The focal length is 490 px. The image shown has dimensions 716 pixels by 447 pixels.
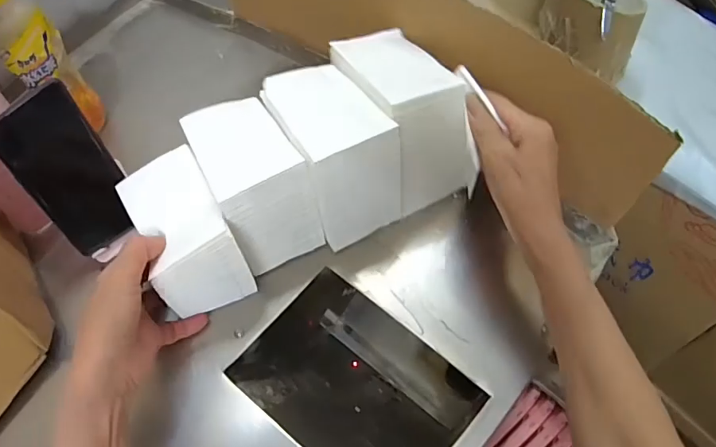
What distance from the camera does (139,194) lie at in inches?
13.86

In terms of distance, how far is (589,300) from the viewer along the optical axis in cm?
30.9

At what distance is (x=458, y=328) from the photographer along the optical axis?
392 millimetres

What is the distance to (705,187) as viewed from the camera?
0.398 m

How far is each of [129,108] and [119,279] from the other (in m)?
0.319

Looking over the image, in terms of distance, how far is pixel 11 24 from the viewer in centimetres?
34.3

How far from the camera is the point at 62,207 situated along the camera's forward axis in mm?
438

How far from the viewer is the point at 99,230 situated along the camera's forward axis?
444 mm

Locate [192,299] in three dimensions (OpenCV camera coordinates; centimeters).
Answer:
(-12.5, 5.7, 35.4)

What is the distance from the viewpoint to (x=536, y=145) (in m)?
0.335

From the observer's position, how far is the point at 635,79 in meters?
0.449

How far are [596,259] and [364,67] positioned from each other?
264mm

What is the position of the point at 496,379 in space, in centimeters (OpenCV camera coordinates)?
(11.3, 12.0, 36.5)

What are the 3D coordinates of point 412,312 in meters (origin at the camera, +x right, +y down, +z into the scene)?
(0.045, 0.071, 0.392)
